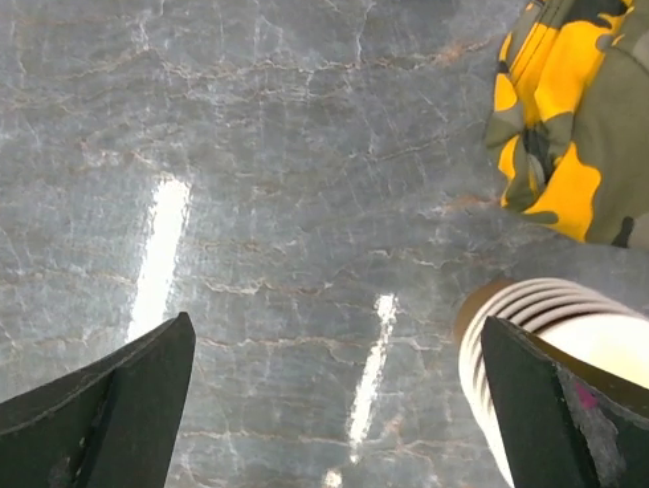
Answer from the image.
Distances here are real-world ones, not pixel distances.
How far would I have to move to get from pixel (0, 352) to pixel (343, 163) in a straight line? Round it.
Answer:
11 in.
how far away is pixel (217, 325) from pixel (354, 483)
Round it.
Answer:
6 in.
Compute the depth of pixel (217, 325) in camera coordinates. Round it.
Answer:
15 in.
Find the distance between pixel (384, 460) and the camera. Round it.
Answer:
14 in.
In the actual world, pixel (384, 460) is how far from pixel (284, 482)? Round it.
Answer:
3 in.
How far into the scene is pixel (343, 163), counting from the camera? Round it.
Answer:
14 in.
